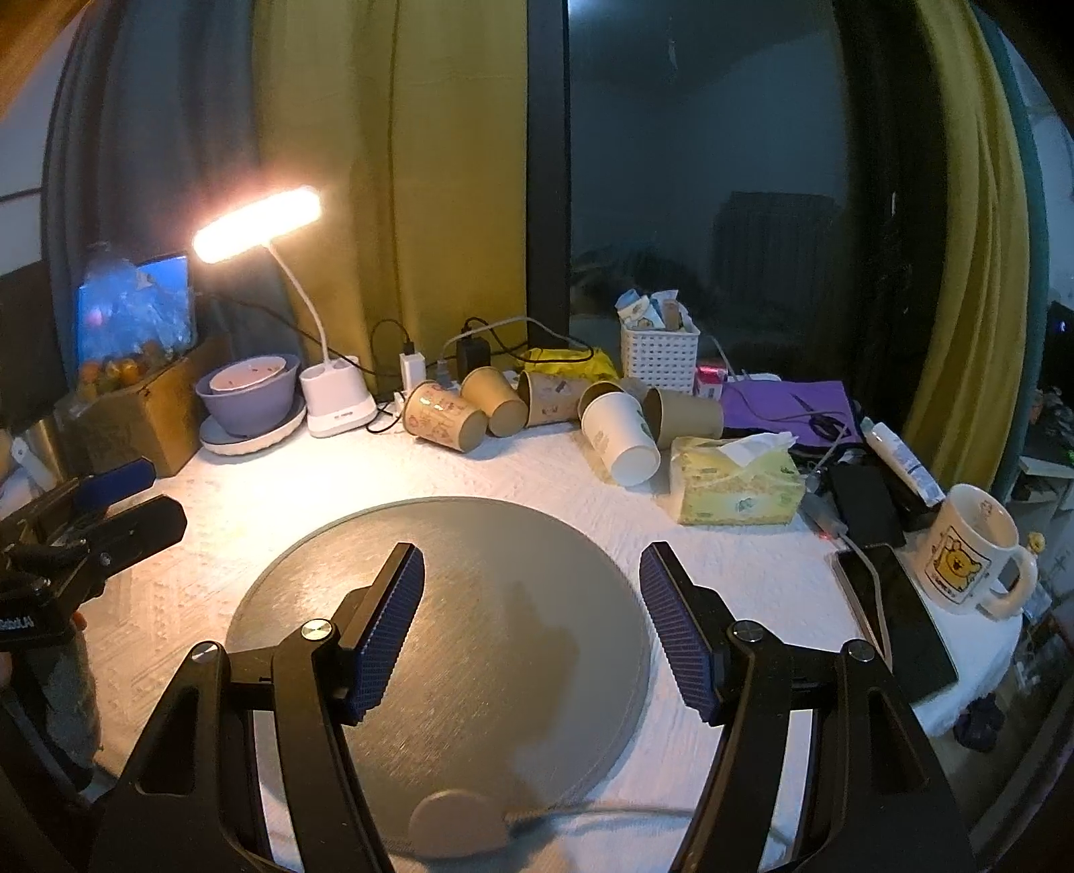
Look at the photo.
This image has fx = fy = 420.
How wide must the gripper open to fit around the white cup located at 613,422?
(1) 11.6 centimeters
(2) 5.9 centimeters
(2) 5.9 centimeters
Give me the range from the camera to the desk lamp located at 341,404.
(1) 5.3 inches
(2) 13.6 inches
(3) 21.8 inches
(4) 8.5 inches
(3) 21.8 inches
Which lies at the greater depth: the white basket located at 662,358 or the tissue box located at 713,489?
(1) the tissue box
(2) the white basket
(2) the white basket
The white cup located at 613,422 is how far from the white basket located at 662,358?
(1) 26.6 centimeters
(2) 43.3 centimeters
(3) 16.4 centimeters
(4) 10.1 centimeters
(3) 16.4 centimeters
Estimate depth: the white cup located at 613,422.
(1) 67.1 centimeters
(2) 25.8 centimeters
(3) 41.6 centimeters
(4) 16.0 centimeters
(3) 41.6 centimeters
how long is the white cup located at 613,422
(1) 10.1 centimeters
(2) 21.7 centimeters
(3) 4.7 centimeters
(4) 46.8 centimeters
(1) 10.1 centimeters
